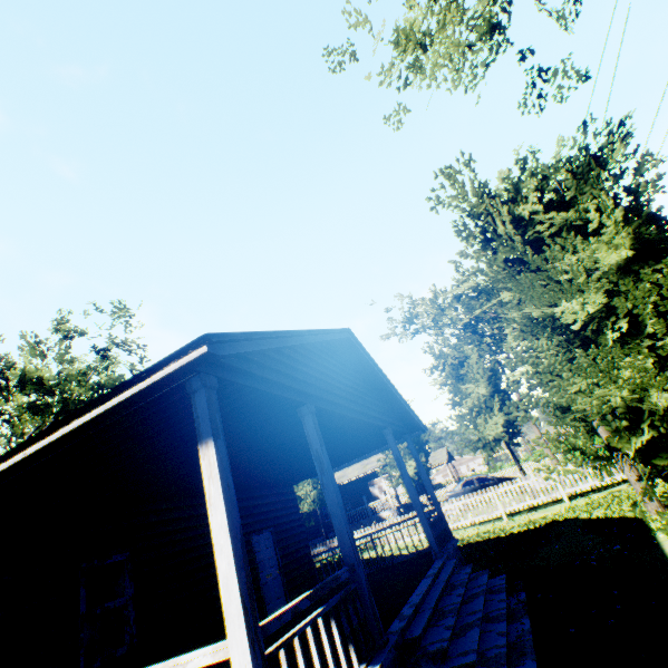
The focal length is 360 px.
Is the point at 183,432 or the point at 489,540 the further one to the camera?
the point at 489,540

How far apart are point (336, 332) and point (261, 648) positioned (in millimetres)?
5687

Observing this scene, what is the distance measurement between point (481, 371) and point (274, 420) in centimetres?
1495

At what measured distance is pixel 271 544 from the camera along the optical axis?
450 inches

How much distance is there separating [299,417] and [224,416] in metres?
1.67

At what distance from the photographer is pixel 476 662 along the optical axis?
458 centimetres

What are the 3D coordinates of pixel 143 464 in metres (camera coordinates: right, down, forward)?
(-3.16, 2.17, 6.02)

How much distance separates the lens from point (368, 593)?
196 inches

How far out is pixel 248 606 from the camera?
3.11 meters

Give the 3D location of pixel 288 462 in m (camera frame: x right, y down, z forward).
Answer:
(-1.25, 3.53, 9.88)

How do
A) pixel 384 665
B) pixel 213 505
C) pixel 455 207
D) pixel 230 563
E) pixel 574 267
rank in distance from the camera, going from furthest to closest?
pixel 455 207, pixel 384 665, pixel 574 267, pixel 213 505, pixel 230 563

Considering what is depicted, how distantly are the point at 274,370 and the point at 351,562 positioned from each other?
2.98 m

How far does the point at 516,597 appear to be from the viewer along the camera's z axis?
23.8 feet

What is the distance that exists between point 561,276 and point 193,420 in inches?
200

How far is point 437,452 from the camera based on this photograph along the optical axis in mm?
60308

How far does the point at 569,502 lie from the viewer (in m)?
15.4

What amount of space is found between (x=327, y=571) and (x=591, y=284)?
1506 centimetres

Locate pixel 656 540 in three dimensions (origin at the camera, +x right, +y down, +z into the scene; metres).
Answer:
(7.10, 4.55, 7.80)

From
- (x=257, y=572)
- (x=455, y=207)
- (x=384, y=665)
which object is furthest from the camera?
(x=257, y=572)

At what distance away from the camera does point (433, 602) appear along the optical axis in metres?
6.05

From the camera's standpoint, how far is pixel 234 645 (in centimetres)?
298

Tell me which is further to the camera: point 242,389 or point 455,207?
point 455,207
